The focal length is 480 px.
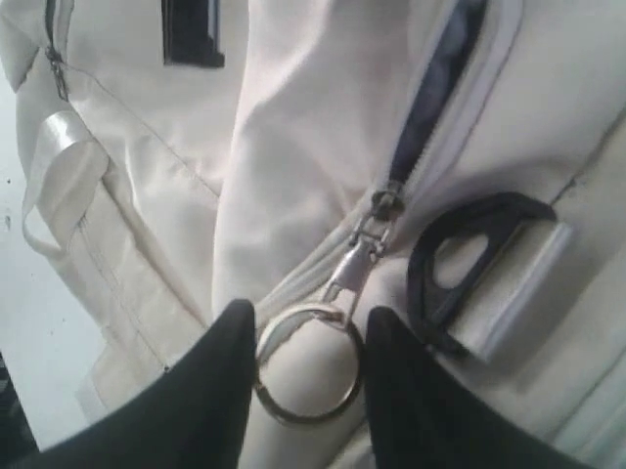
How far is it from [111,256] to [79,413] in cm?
15.8

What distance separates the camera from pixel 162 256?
291 mm

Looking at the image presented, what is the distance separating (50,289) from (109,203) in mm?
167

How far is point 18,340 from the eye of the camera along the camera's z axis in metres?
0.44

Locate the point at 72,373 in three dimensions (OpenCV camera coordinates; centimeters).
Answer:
(-19.6, 13.2, 39.9)

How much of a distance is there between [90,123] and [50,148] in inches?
1.19

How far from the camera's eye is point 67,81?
34.7 centimetres

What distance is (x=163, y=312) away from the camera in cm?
28.0

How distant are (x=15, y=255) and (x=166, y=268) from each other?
0.27 metres

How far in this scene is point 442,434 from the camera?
65 mm

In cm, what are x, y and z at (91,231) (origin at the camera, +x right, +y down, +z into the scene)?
(-15.0, 1.2, 33.1)

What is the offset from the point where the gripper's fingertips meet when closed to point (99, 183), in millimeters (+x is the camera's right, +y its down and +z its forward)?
(-147, -53, 216)

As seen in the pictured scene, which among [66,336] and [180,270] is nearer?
[180,270]

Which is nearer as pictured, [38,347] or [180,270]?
[180,270]

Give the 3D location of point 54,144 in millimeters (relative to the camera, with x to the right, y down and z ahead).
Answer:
(-171, -46, 323)

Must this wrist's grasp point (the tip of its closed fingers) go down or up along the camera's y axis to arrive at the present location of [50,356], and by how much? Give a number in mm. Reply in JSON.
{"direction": "down", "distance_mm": 90}

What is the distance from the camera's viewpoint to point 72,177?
33.1 cm

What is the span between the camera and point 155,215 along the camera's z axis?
290 millimetres

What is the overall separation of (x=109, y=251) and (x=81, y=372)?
0.464 ft

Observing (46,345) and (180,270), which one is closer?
(180,270)

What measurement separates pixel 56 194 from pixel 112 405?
0.16m

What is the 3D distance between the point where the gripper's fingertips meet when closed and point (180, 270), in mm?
174

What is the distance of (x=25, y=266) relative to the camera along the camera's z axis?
0.46 meters

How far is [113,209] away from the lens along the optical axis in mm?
322
